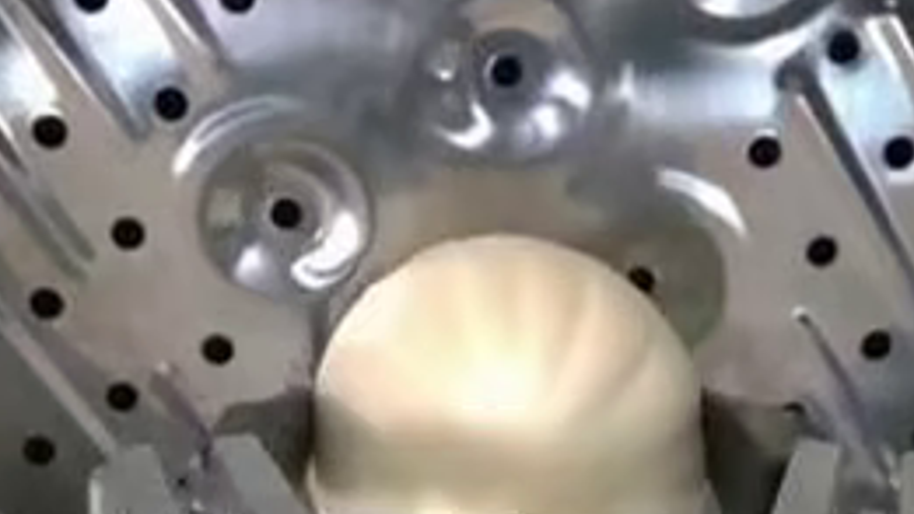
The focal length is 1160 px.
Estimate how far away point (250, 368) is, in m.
0.237
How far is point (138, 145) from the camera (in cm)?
22.4
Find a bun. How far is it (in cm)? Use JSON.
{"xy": [506, 386], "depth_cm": 22.7}
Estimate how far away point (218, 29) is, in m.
0.218
